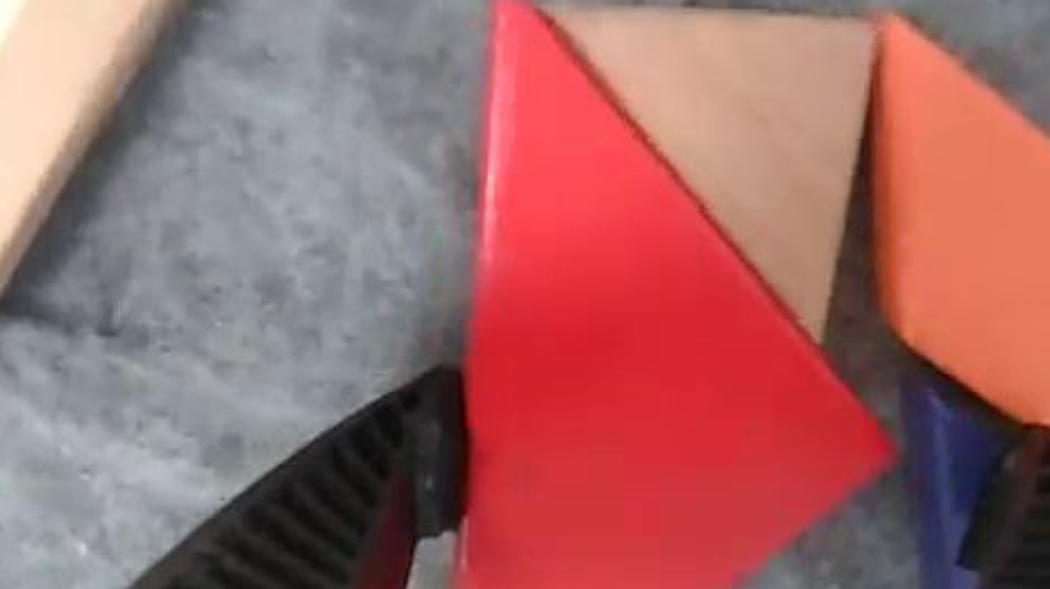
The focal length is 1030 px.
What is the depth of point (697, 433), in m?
0.108
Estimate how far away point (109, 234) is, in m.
0.112
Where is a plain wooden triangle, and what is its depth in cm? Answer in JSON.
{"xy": [754, 123], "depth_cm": 10.3}
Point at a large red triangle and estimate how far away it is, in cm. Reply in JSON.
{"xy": [640, 383], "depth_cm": 10.7}
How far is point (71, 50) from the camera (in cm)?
9.6
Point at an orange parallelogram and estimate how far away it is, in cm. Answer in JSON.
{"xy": [1037, 270], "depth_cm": 10.8}
